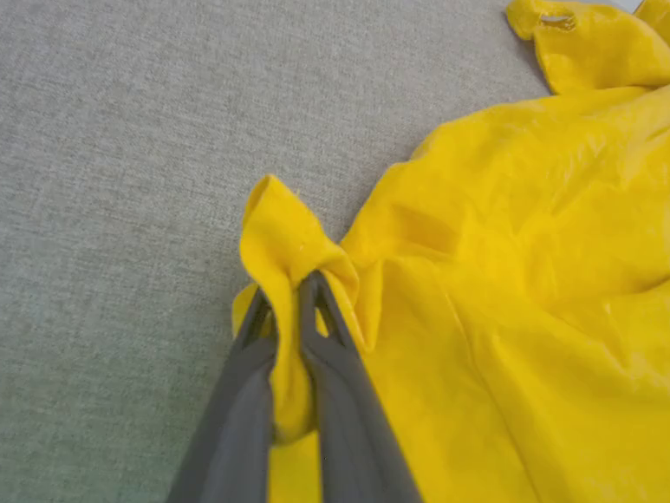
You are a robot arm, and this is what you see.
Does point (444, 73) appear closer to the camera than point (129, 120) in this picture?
No.

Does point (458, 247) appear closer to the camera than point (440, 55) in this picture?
Yes.

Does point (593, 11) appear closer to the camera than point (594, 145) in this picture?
No.

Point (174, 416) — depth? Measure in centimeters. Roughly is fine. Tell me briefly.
Around 11 cm.

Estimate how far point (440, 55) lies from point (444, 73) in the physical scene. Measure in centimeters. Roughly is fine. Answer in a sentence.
The distance is about 1 cm.

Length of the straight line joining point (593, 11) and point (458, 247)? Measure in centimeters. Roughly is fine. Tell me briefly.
~18 cm

